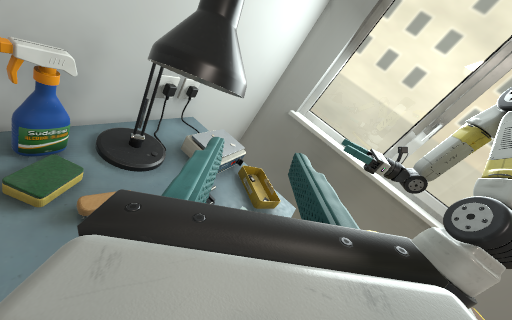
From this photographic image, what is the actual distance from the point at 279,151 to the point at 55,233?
4.485 ft

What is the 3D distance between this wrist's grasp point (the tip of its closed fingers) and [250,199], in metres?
0.53

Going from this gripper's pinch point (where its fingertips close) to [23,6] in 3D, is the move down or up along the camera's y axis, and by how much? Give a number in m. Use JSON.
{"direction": "up", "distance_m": 0.252}

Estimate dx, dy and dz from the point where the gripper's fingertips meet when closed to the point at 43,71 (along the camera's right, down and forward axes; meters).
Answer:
(-0.363, -0.149, 0.166)

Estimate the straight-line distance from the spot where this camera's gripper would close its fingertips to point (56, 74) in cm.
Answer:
42.6

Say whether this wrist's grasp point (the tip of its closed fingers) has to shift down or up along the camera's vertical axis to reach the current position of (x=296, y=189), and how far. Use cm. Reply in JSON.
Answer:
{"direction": "down", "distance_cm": 2.4}

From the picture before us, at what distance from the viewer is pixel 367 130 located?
112.69 inches

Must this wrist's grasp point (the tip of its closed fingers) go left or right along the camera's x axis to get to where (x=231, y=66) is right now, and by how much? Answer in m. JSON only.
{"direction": "left", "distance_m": 0.031}

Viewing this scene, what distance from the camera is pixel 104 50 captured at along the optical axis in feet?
1.57

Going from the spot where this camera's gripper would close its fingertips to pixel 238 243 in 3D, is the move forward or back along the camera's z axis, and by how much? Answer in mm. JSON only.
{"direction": "back", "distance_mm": 125}

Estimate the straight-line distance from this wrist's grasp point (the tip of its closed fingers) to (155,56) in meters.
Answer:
0.17

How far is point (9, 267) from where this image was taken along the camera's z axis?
0.29 meters

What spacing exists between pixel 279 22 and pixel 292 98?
0.55 m

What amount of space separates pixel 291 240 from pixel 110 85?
2.174 feet

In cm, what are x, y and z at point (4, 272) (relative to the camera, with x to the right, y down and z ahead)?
(-34.7, 15.5, 28.5)

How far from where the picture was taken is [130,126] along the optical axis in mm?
650

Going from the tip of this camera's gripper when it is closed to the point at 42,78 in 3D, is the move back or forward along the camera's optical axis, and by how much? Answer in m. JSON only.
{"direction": "forward", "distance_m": 0.167}

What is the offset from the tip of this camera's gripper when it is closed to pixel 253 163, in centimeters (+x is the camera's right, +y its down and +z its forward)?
(-2.2, 3.1, 153.4)

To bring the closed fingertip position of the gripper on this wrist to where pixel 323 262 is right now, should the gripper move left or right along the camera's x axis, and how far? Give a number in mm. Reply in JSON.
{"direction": "right", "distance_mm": 19}

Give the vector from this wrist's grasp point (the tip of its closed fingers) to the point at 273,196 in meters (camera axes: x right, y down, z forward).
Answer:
(0.063, 0.135, 0.567)
